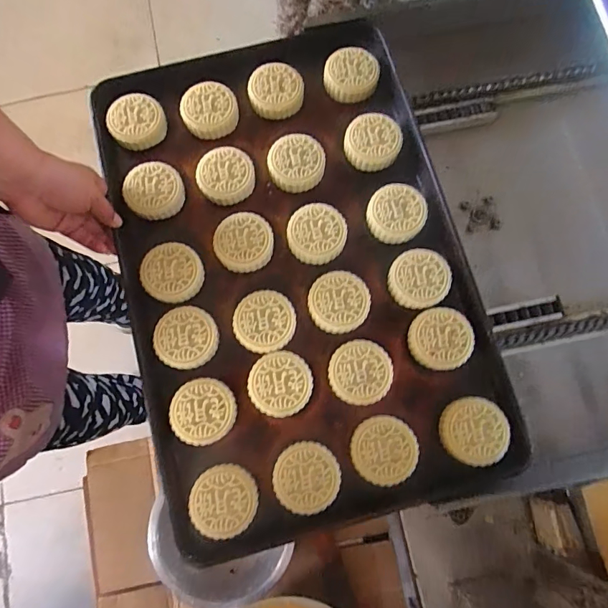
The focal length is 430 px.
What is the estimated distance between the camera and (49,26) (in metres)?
1.67

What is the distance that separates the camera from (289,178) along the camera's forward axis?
535mm

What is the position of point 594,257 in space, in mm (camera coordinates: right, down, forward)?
(452, -73, 669)

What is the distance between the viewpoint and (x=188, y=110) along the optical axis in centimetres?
55.5

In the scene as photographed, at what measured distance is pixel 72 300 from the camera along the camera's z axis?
2.510 feet

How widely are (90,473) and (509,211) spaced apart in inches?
29.56

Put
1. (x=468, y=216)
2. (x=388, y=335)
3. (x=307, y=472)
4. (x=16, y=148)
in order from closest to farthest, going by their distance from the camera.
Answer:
(x=16, y=148), (x=307, y=472), (x=388, y=335), (x=468, y=216)

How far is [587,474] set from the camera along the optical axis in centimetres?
45.7

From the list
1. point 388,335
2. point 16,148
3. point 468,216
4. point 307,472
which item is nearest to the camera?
point 16,148

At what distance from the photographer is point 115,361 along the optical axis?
1.06m

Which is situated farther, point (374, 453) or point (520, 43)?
point (520, 43)

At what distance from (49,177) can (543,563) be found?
675 millimetres

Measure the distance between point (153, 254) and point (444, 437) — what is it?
15.61 inches

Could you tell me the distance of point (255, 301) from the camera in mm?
506

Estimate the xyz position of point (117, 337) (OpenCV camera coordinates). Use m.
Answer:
(-0.504, 0.090, 1.159)

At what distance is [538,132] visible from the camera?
0.60m

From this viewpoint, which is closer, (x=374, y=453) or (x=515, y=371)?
(x=374, y=453)

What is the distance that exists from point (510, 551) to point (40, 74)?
2.17 meters

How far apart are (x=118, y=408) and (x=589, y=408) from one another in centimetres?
84.0

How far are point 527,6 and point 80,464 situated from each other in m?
1.37

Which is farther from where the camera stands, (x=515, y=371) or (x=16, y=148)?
(x=515, y=371)

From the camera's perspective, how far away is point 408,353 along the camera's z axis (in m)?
0.52

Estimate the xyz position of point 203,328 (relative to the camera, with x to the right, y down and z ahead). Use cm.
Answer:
(-11.6, 2.8, 49.9)
